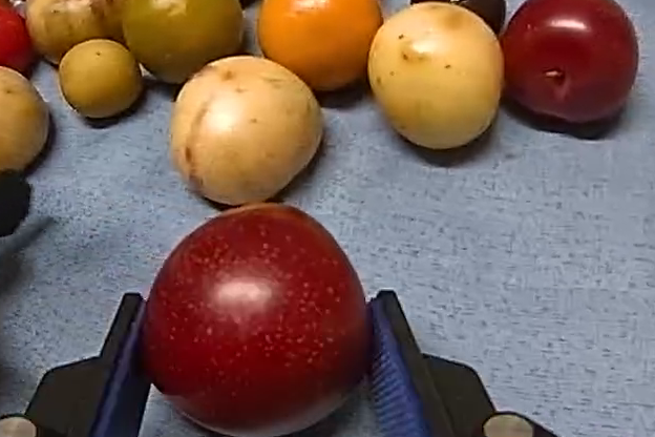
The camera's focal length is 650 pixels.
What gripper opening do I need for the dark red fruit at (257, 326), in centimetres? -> 3.8
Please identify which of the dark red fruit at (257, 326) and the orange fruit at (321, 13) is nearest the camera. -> dark red fruit
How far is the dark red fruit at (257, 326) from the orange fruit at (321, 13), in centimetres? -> 10.3
